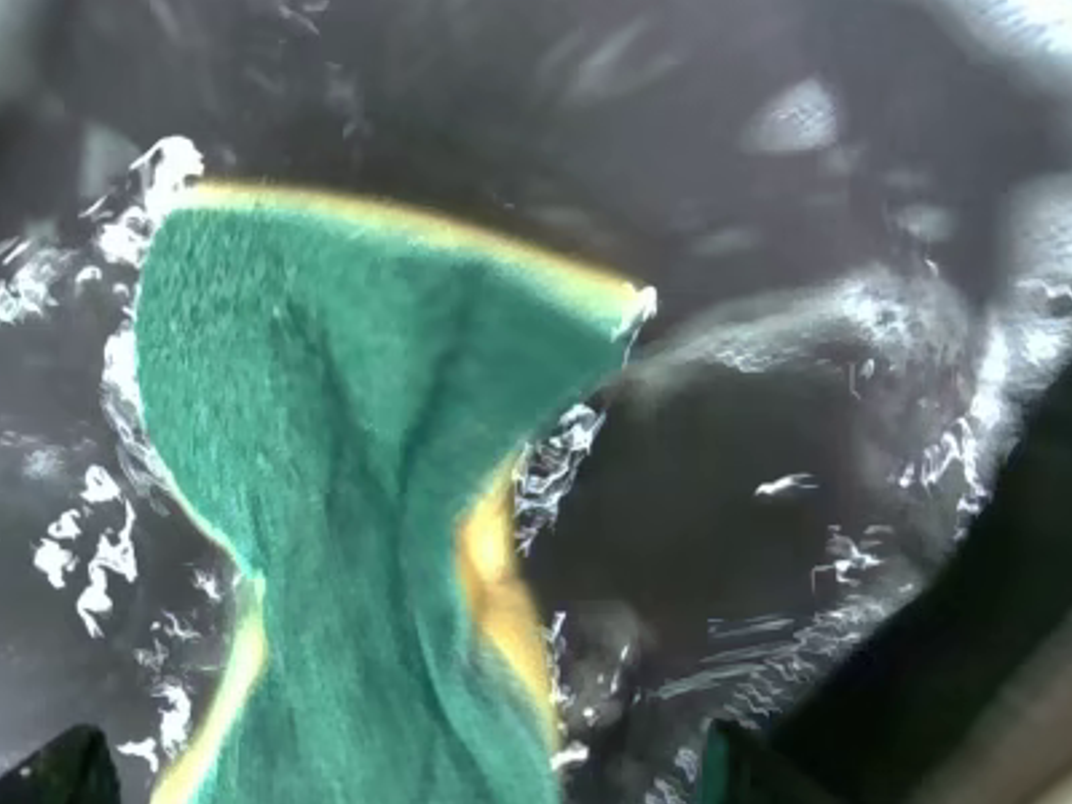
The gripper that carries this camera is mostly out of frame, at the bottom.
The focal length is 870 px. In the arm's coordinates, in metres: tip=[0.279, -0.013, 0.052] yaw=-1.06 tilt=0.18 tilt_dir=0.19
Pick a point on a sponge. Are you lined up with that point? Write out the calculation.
Sponge: at (355, 515)
Where the gripper would land: (391, 634)
Offset right in the image ~ -0.006 m
Offset up in the image ~ 0.018 m
Image right, in the arm's axes = (cos(yaw), sin(yaw)) = (cos(-1.06), sin(-1.06)) = (0.489, -0.872)
Image up, in the arm's axes = (-sin(yaw), cos(yaw)) = (0.872, 0.489)
Move = offset right * image right + offset up * image up = -0.006 * (0.489, -0.872) + 0.018 * (0.872, 0.489) = (0.013, 0.014) m
Goal = tip + move = (0.279, -0.013) + (0.013, 0.014) = (0.292, 0.001) m
Distance to move = sqrt(0.013**2 + 0.014**2) = 0.019 m
Lined up (within 0.02 m)? 0.019 < 0.02, so yes
